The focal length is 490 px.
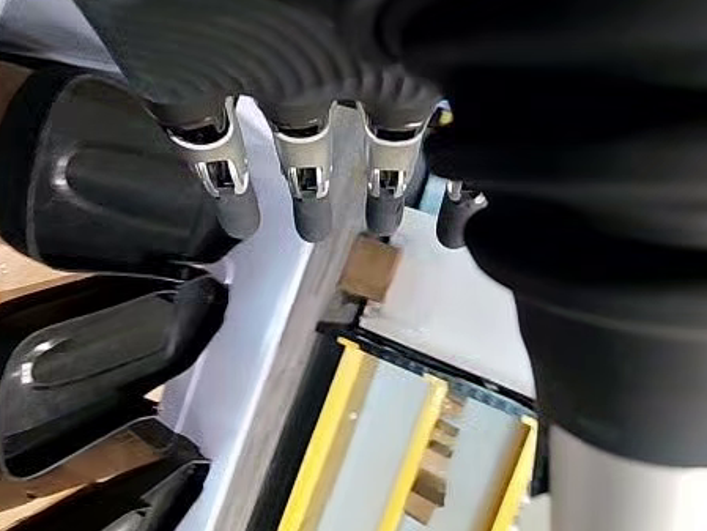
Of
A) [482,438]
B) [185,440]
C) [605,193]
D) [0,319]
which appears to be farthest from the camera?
[482,438]

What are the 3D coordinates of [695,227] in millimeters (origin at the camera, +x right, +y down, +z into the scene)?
(33, -3, 49)

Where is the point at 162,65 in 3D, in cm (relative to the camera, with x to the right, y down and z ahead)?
(-3.4, -3.5, 9.3)

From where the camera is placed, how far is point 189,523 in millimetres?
508

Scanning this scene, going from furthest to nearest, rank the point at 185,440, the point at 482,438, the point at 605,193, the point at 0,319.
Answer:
the point at 482,438, the point at 185,440, the point at 0,319, the point at 605,193

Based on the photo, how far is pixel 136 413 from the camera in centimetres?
42.8

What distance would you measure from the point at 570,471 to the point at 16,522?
16.38 inches

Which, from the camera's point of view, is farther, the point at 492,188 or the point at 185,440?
the point at 185,440

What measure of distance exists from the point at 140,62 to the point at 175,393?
51.4cm

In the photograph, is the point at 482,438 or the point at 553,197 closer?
the point at 553,197

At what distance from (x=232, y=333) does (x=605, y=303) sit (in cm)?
54.2

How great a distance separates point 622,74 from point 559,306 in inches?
0.93

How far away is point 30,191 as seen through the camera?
30.3 cm

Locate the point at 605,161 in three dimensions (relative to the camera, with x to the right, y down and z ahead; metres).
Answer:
(0.024, -0.010, 0.051)

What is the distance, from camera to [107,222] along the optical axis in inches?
15.55

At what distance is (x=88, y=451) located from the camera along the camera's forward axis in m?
0.405

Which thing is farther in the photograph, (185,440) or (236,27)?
(185,440)

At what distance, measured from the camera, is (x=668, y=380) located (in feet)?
0.172

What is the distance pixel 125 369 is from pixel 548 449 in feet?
1.483

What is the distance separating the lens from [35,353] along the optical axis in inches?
13.83

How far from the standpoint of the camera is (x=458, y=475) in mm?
1316

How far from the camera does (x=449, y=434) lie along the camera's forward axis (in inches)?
53.30
